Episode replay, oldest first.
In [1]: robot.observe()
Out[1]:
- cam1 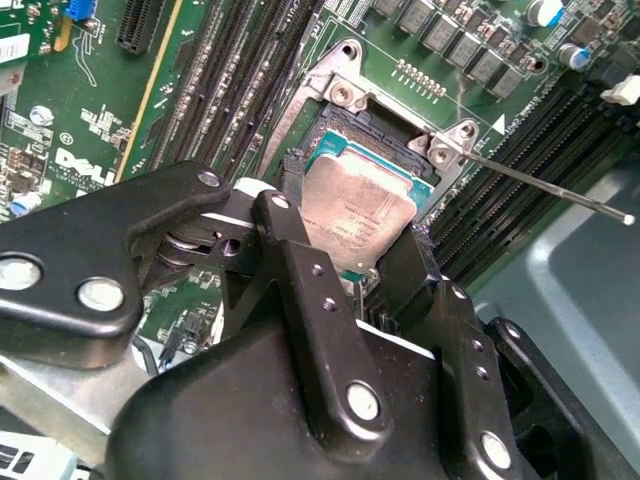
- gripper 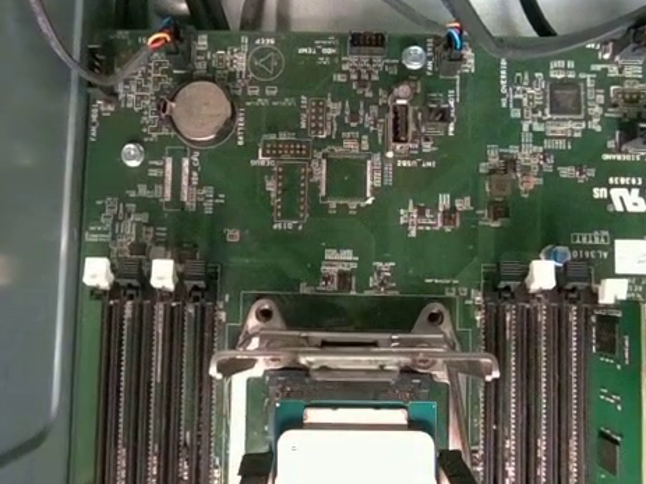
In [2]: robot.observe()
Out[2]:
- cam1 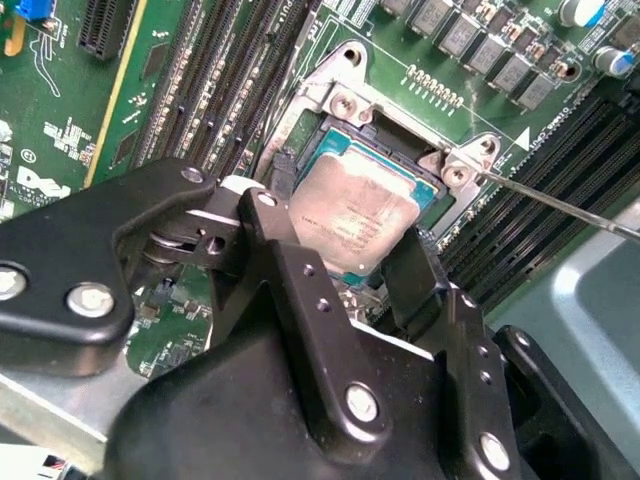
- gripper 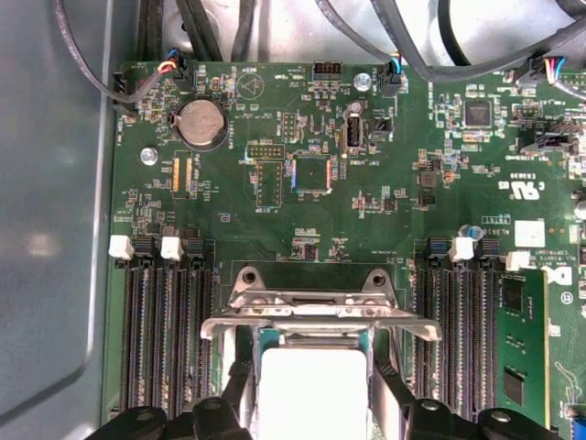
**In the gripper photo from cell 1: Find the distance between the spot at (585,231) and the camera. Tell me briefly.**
7.2 in.

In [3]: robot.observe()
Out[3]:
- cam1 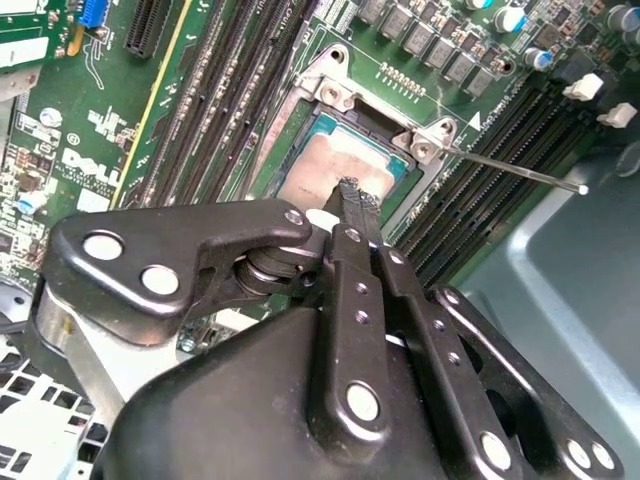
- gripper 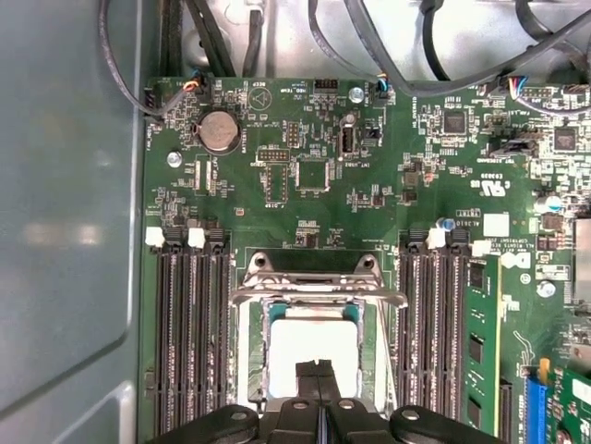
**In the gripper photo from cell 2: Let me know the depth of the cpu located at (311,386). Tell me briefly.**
About 5.8 in from the camera.

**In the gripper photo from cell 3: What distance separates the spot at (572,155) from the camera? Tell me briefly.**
Somewhere near 7.5 in.

